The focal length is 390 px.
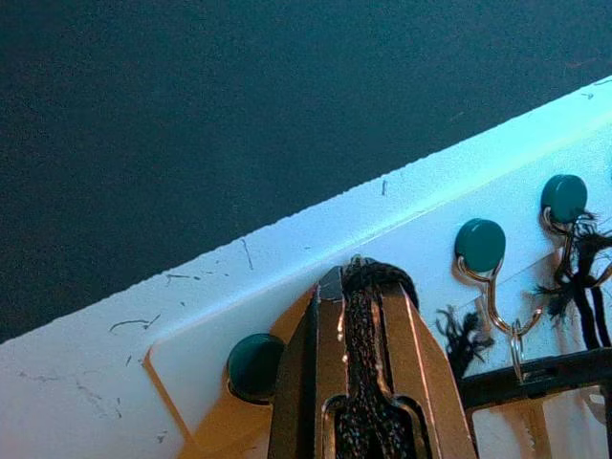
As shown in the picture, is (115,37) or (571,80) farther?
(571,80)

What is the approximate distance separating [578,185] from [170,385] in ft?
0.535

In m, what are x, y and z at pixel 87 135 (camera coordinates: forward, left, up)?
(0.105, 0.059, 0.025)

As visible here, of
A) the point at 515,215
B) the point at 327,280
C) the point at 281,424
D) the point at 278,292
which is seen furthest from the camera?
the point at 515,215

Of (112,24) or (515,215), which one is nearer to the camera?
(112,24)

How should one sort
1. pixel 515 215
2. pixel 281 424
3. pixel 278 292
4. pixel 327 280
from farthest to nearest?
pixel 515 215
pixel 278 292
pixel 327 280
pixel 281 424

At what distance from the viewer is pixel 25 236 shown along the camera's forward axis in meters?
0.103

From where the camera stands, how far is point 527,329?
5.97 inches

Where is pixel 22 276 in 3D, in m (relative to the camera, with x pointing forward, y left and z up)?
(0.103, 0.076, -0.013)

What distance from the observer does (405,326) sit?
0.259ft

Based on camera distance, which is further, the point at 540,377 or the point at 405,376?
the point at 540,377

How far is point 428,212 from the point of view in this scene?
135 millimetres

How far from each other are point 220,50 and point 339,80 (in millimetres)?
38

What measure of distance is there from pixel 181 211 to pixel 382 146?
68 millimetres

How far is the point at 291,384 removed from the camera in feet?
0.234

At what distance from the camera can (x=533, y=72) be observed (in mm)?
146

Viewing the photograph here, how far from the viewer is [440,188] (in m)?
0.137

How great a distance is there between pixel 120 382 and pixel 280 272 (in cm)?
5.6

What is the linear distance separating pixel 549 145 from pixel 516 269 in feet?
0.163

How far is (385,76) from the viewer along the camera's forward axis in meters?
0.129

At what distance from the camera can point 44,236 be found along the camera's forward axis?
10.4 centimetres

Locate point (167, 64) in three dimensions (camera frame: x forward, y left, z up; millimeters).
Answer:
(109, 39, 46)
